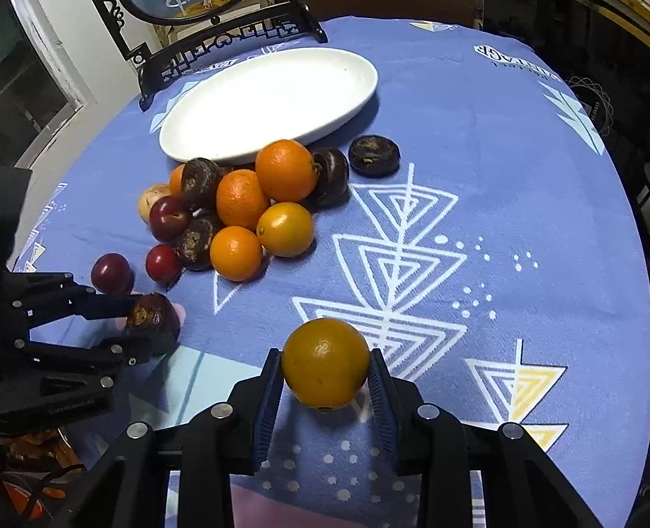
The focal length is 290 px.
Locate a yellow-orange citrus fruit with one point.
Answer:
[326,363]

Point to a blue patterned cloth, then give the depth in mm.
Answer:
(489,175), 204 mm

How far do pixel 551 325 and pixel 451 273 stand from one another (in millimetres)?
77

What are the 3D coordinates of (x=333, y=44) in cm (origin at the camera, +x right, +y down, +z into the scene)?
(1.5, -39.7, 41.1)

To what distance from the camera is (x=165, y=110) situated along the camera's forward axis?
0.395 m

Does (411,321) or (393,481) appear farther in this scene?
(411,321)

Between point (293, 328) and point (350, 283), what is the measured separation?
4.5 cm

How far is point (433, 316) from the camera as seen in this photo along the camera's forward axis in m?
0.158

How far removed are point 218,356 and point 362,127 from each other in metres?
0.235

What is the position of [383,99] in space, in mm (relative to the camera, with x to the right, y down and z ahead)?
(63, -183, 280)

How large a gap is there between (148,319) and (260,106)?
10.52 inches

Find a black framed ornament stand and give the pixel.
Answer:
(212, 16)

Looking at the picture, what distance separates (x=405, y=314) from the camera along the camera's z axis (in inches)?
6.38

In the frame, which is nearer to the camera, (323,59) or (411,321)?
(411,321)

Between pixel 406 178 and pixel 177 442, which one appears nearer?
pixel 177 442

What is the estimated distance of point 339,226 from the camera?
0.202m

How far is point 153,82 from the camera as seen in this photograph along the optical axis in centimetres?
44.7

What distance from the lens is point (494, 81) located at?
27.6cm

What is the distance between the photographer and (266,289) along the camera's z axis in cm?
18.6

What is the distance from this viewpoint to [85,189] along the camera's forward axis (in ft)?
1.085
